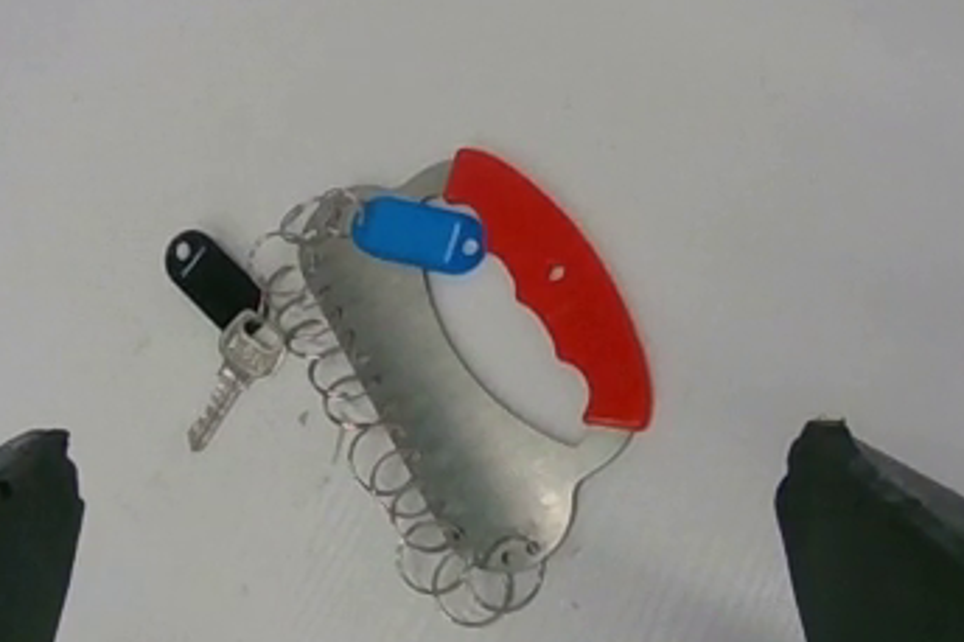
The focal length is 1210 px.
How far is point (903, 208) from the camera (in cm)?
36.1
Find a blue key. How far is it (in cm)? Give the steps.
Location: (416, 234)
Edges: (357, 219), (485, 251)
Size in the image = √((485 − 357)² + (251 − 219)²) = 132 px
True size ≈ 4.8 cm
Depth = focal length × true size / size in the image = 1210 × 4.8 / 132 = 44.0 cm
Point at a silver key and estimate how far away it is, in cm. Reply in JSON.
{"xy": [250, 346], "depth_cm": 43.3}
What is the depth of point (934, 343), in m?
0.345
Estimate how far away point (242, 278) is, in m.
0.438
